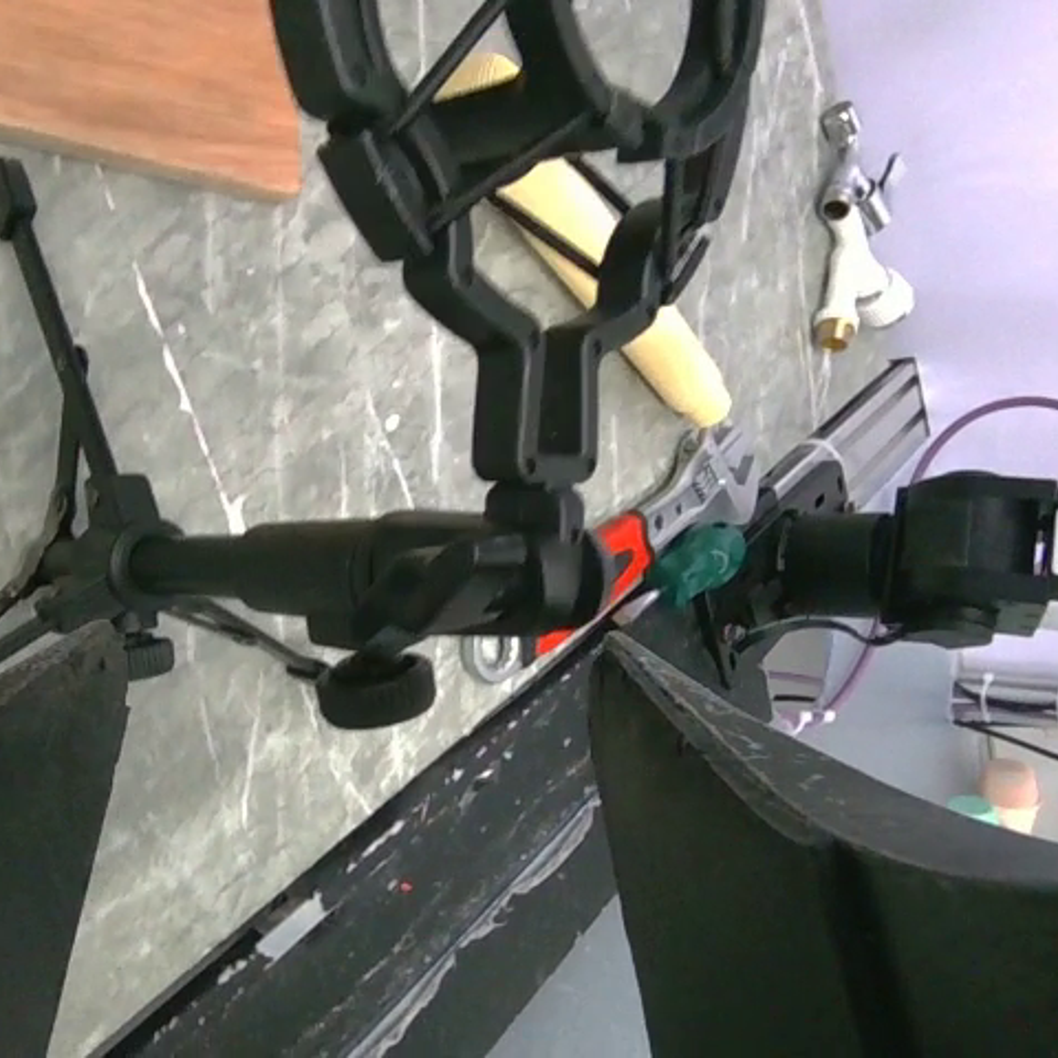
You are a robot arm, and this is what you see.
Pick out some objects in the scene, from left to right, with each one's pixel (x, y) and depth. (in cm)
1. wooden rolling pin: [668, 355], 47.1 cm
2. red adjustable wrench: [715, 477], 51.8 cm

